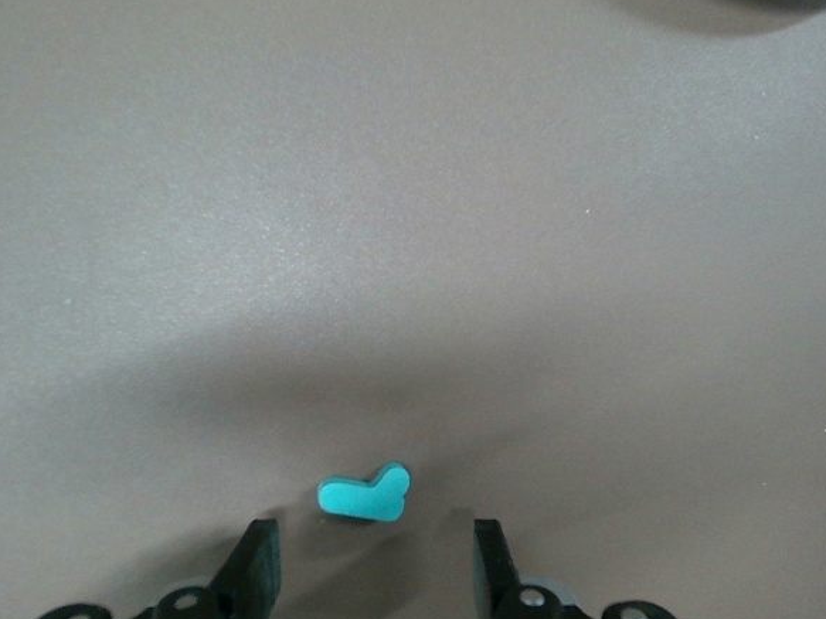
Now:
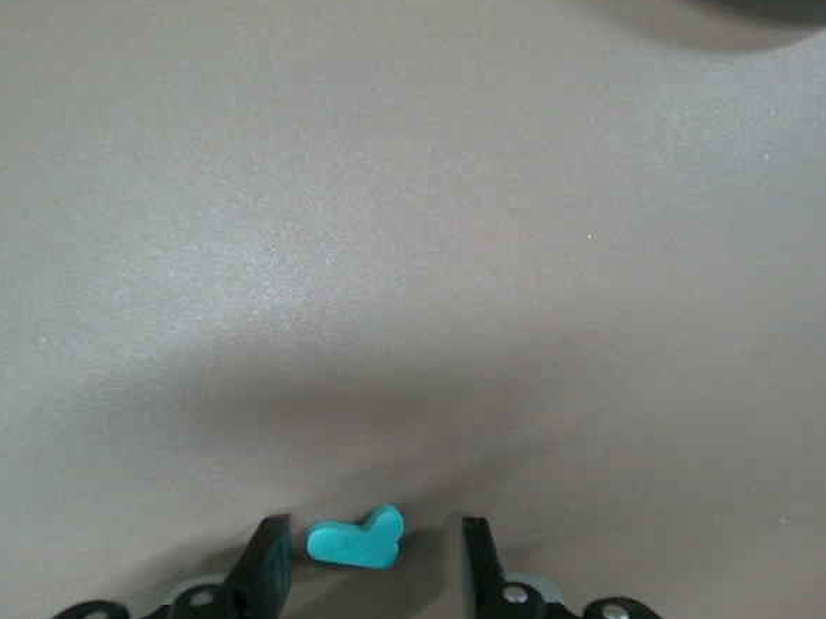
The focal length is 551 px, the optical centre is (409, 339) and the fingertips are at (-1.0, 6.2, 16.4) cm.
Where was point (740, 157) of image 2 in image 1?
[732, 137]
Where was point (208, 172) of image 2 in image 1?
[225, 142]
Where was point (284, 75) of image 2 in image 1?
[297, 51]
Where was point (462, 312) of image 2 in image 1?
[466, 281]
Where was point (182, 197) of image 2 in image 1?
[198, 168]
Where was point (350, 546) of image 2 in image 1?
[359, 499]
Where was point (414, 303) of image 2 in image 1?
[420, 272]
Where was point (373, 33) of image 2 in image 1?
[383, 11]
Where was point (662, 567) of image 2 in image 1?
[658, 535]
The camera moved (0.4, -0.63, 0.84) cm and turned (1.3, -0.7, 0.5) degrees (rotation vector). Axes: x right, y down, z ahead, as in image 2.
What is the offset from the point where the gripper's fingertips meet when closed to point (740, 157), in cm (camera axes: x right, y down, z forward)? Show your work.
Match in image 1: (732, 137)
Lens distortion: small
With the camera's turn undone = (732, 137) rotated by (-1.3, 0.7, -0.5) degrees = (737, 147)
Shift in y = 147 - 157 = -10 px
Pixels from centre = 147 - 339 = -192 px
Depth = (focal length · move down - pixels from centre · move ahead) / shift = (551 · (-0.63) - (-192) · 0.84) / (-10) = (-347.13 - (-161.28)) / (-10) = -185.85 / (-10) = 18.6 cm
Right of the camera = (x - centre x) · depth / focal length = (740 - 409) · 18.6 / 551 = 11.2 cm
Down from the camera = (y - centre y) · depth / focal length = (157 - 339) · 18.6 / 551 = -6.1 cm
From the fingertips = (right, down, depth) - fingertips = (11.2, -6.1, 18.6) - (-1.0, 6.2, 16.4) = (12.2, -12.3, 2.2) cm
If I closed now, would that point be between the fingertips? no
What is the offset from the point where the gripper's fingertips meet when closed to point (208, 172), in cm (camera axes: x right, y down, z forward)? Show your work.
Match in image 1: (225, 142)
Lens distortion: small
With the camera's turn undone = (225, 142) rotated by (-1.3, 0.7, -0.5) degrees = (232, 158)
Shift in x = 232 - 208 = 24 px
Pixels from centre = 232 - 409 = -177 px
Depth = (focal length · move right - pixels from centre · move ahead) / shift = (551 · 0.4 - (-177) · 0.84) / 24 = (220.4 - (-148.68)) / 24 = 369.08 / 24 = 15.4 cm
Right of the camera = (x - centre x) · depth / focal length = (208 - 409) · 15.4 / 551 = -5.6 cm
Down from the camera = (y - centre y) · depth / focal length = (172 - 339) · 15.4 / 551 = -4.7 cm
From the fingertips = (right, down, depth) - fingertips = (-5.6, -4.7, 15.4) - (-1.0, 6.2, 16.4) = (-4.6, -10.9, -1.0) cm
If I closed now, would that point be between the fingertips? no
